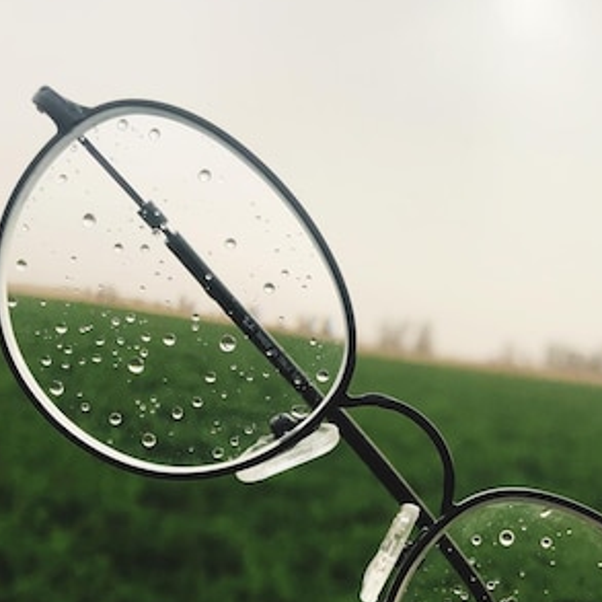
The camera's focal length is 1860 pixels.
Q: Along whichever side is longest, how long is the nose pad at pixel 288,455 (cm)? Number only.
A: 1.5
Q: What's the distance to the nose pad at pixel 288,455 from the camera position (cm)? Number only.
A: 25.2
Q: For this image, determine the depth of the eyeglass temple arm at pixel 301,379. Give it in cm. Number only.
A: 25.1
